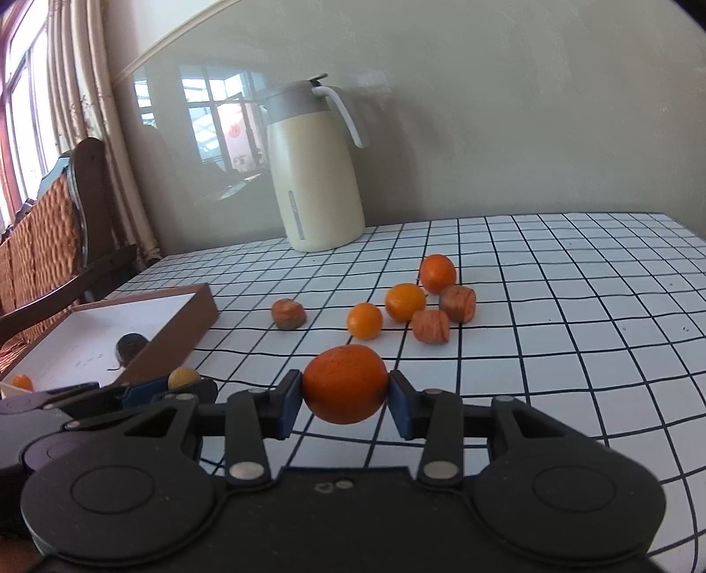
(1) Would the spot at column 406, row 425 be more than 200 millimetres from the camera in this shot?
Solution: No
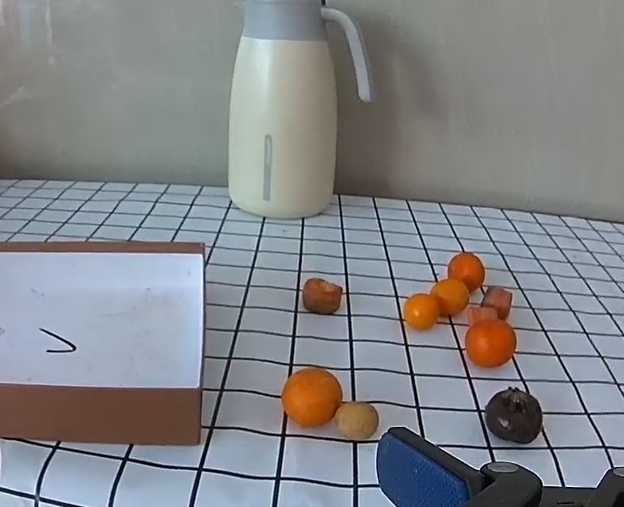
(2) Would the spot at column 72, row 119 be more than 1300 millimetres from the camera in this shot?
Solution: No
